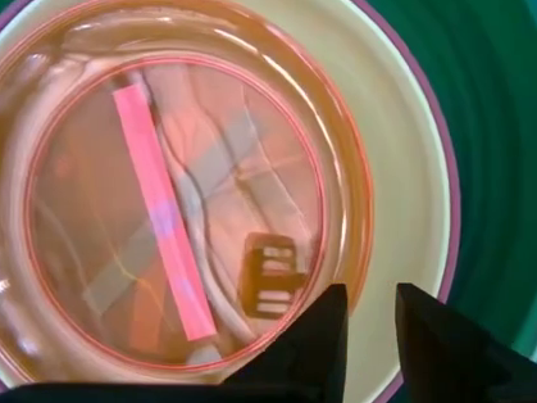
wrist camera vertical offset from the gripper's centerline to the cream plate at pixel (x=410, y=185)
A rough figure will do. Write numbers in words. Up two centimetres.
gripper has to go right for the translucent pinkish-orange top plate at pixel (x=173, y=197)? No.
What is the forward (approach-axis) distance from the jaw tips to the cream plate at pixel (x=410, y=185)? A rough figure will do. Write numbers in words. Four centimetres.
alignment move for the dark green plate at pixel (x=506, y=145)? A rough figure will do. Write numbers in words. Right five centimetres / up three centimetres.
